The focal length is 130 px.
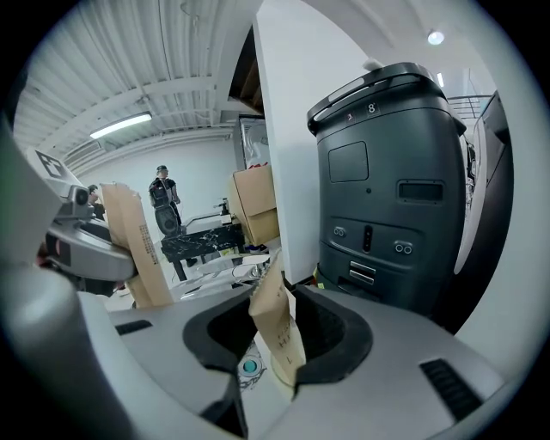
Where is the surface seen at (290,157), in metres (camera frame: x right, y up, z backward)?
(0.079, 0.342, -0.655)

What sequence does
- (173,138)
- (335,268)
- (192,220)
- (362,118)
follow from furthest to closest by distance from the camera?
(173,138)
(192,220)
(335,268)
(362,118)

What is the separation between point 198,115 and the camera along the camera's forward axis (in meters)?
2.027

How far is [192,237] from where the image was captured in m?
0.697

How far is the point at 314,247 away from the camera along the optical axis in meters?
0.831

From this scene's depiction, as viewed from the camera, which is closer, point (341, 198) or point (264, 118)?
point (341, 198)

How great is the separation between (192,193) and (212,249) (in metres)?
2.723

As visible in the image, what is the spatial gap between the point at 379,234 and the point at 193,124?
3749 mm

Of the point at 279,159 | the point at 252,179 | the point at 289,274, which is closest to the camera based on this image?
the point at 279,159

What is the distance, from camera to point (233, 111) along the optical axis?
6.779 feet

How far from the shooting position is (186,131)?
7.391ft

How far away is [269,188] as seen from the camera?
0.754 metres

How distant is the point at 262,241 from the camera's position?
0.843 metres

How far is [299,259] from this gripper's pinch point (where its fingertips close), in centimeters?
74.3

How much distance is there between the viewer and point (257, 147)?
55.94 inches

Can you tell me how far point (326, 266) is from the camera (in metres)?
0.586

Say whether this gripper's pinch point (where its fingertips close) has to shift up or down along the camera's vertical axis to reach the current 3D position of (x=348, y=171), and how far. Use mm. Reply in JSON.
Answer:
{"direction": "up", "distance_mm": 220}

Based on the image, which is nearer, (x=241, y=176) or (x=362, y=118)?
(x=362, y=118)

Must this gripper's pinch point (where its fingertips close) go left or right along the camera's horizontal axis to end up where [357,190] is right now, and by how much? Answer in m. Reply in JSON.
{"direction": "right", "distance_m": 0.275}

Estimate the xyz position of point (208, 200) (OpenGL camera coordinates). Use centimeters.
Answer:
(-165.5, 50.3, -297.0)

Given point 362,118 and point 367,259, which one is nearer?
point 362,118

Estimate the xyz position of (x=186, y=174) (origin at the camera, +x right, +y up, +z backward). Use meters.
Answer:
(-2.124, 1.129, -2.655)

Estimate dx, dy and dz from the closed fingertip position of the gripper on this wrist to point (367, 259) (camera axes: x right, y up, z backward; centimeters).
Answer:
(32.3, -8.1, -27.4)

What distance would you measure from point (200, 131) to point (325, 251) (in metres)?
3.377

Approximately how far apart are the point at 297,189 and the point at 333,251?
14.97 inches

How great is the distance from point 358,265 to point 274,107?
847mm

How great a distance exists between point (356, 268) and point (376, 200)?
0.851 ft
